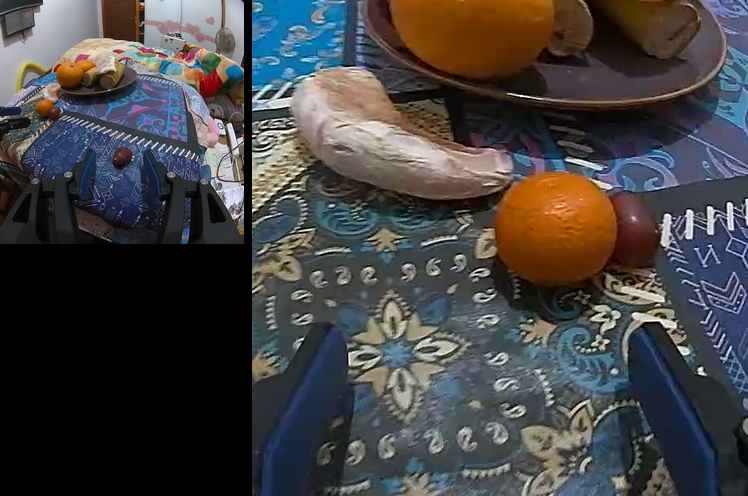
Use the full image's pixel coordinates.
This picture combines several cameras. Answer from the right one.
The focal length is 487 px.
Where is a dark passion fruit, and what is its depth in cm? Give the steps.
Pixel: (635, 219)
Edge pixels: (634, 195), (636, 267)
Span in pixels = sqrt((636 - 634)**2 + (267 - 195)**2) = 72 px
Real span ~ 2.4 cm
Depth = focal length * real span / span in pixels = 487 * 2.4 / 72 = 16.2 cm
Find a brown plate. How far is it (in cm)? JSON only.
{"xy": [653, 73], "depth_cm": 22.1}
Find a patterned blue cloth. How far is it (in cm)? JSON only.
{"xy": [407, 366], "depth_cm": 13.2}
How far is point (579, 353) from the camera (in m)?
0.136
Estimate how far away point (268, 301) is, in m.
0.142
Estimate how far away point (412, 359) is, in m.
0.134
